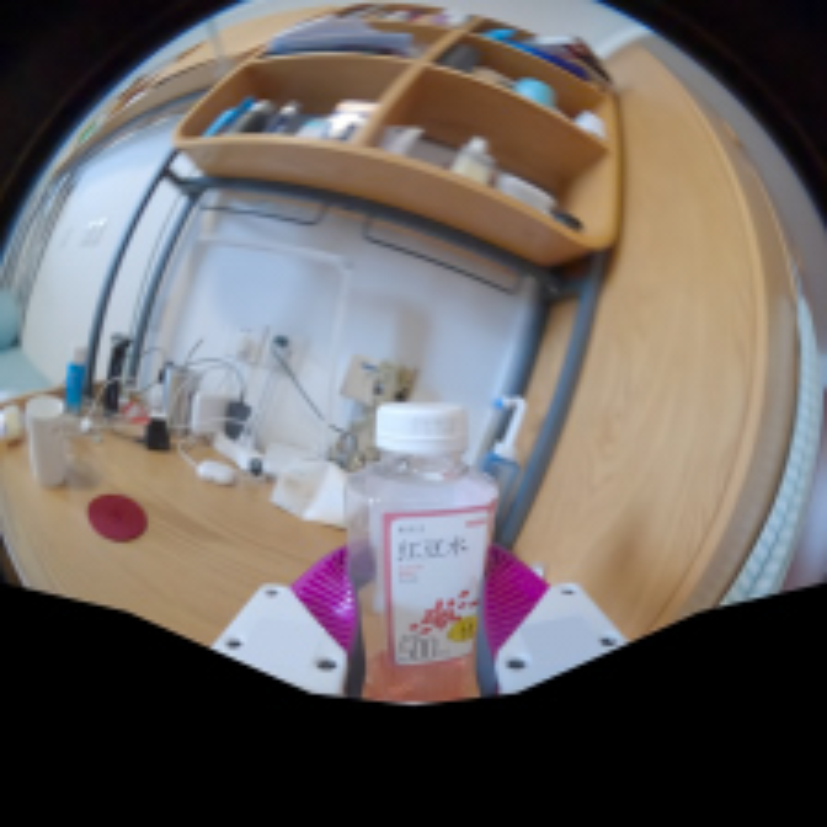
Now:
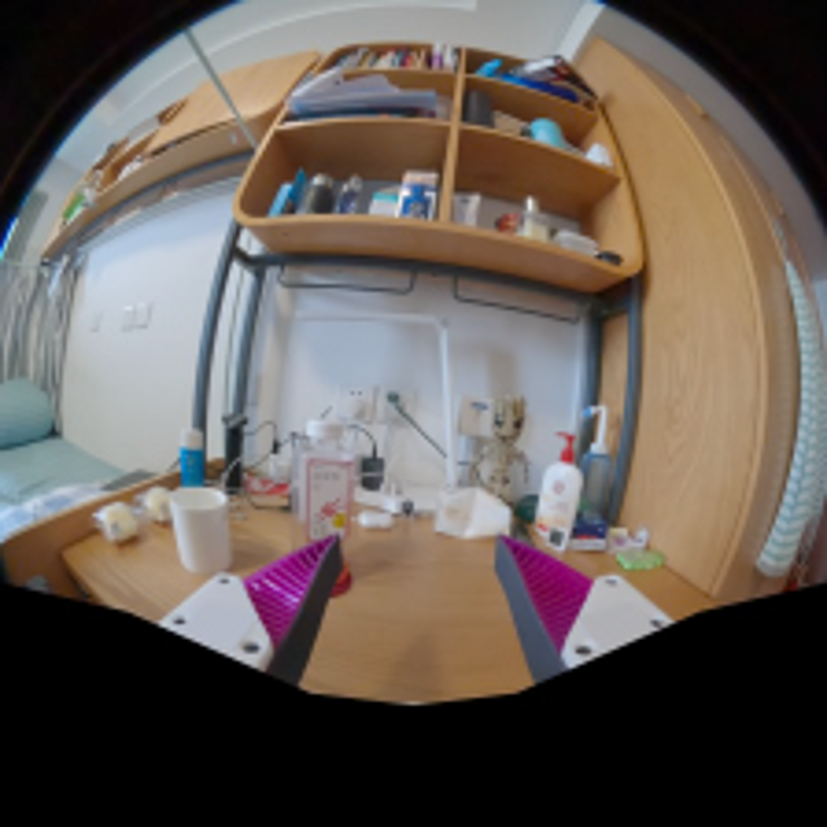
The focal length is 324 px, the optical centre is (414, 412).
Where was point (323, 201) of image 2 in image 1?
[253, 124]
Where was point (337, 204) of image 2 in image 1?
[267, 128]
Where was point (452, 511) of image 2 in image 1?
[291, 483]
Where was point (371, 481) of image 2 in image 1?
[233, 429]
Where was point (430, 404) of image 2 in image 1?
[320, 356]
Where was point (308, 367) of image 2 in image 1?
[208, 296]
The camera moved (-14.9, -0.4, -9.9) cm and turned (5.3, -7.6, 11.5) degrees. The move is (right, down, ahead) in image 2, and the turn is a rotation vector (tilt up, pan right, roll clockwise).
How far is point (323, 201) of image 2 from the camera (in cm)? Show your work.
Match in image 1: (253, 124)
Lens distortion: too large to triangulate
Depth ≈ 49.8 cm
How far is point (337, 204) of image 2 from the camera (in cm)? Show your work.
Match in image 1: (267, 128)
Lens distortion: too large to triangulate
Depth ≈ 51.8 cm
